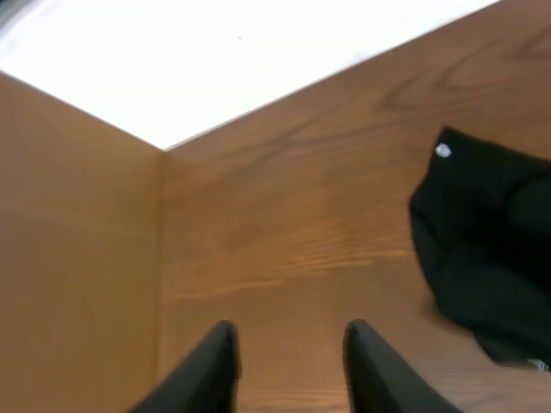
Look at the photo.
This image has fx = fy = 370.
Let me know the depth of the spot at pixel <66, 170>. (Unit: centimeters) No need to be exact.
68

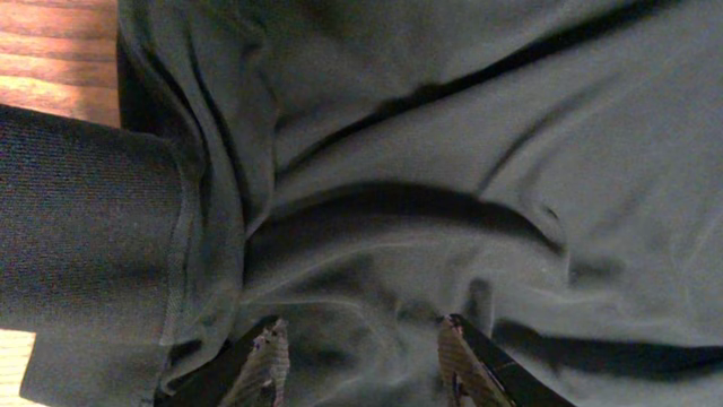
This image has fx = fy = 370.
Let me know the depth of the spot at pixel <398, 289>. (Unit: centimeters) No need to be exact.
22

